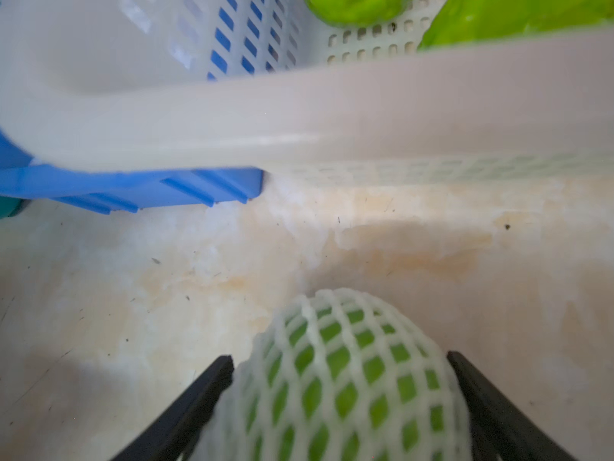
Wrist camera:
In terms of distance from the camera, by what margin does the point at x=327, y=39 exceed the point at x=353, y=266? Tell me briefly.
Just about 3.2 cm.
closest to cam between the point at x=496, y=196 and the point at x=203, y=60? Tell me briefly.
That's the point at x=203, y=60.
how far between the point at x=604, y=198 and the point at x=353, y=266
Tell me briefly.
It's about 12.1 cm.
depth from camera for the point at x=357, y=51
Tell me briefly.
About 15.8 cm from the camera.
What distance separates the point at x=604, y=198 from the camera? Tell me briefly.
About 10.5 cm from the camera.
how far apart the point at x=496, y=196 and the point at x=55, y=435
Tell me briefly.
approx 27.2 cm
